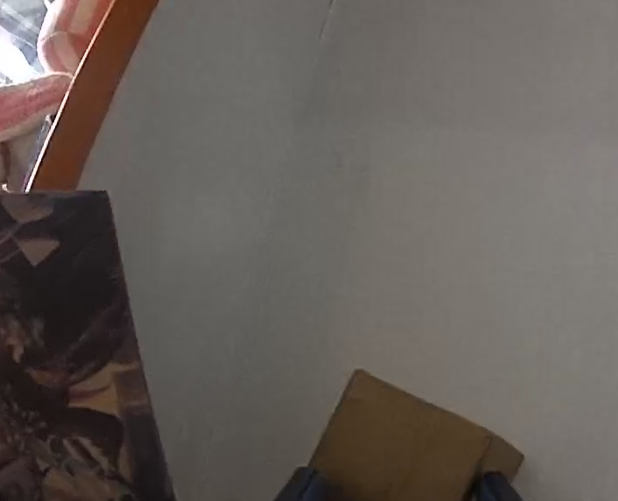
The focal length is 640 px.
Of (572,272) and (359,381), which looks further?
(572,272)

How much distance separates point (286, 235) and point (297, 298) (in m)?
0.03

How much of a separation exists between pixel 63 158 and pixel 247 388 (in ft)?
0.39

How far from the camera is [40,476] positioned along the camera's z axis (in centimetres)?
11.4

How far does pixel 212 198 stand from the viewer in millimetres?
248

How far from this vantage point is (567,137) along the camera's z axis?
0.23 m

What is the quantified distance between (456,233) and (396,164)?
1.61 inches

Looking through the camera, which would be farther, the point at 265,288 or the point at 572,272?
the point at 265,288

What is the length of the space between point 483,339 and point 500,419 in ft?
0.09

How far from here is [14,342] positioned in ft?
0.41

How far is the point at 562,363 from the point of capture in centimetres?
20.5

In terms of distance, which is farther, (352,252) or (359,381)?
(352,252)

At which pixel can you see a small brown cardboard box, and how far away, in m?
(404, 494), 0.142 m

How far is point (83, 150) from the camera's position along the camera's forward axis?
19.0cm

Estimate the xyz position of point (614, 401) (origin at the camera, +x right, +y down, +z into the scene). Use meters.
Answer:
(0.099, 0.048, 0.193)

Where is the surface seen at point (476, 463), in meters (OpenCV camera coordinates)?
(0.037, 0.047, 0.137)

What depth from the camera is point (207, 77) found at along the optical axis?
0.784 ft

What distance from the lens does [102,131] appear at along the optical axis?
0.20 m
